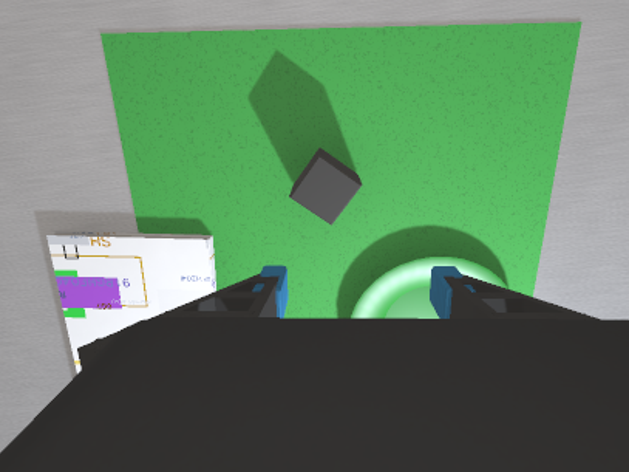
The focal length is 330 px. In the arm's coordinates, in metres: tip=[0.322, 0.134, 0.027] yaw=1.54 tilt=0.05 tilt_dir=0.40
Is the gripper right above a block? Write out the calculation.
Block: pixel (325, 186)
Where the gripper would land: (341, 193)
Gap right in the image ≈ -0.011 m
Gap up in the image ≈ 0.005 m
Image right, in the arm's axes = (cos(yaw), sin(yaw)) = (cos(1.54), sin(1.54)) = (0.031, 1.000)
Image up, in the arm's axes = (-sin(yaw), cos(yaw)) = (-1.000, 0.031)
Move = gap right × image right + gap up × image up = -0.011 × (0.031, 1.000) + 0.005 × (-1.000, 0.031) = (-0.005, -0.011) m
Target = tip + move = (0.322, 0.134) + (-0.005, -0.011) = (0.317, 0.123) m
Length of the move = √((-0.005)² + (-0.011)²) = 0.012 m
Lined up (within 0.02 m)? 0.012 < 0.02, so yes
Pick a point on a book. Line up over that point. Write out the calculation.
Book: pixel (125, 279)
Where the gripper would land: (341, 193)
Gap right in the image ≈ -0.185 m
Gap up in the image ≈ -0.085 m
Image right, in the arm's axes = (cos(yaw), sin(yaw)) = (cos(1.54), sin(1.54)) = (0.031, 1.000)
Image up, in the arm's axes = (-sin(yaw), cos(yaw)) = (-1.000, 0.031)
Move = gap right × image right + gap up × image up = -0.185 × (0.031, 1.000) + (-0.085) × (-1.000, 0.031) = (0.079, -0.188) m
Target = tip + move = (0.322, 0.134) + (0.079, -0.188) = (0.401, -0.054) m
Length of the move = √(0.079² + (-0.188)²) = 0.204 m
Lined up to begin with (within 0.02 m)? 0.204 ≥ 0.02, so no
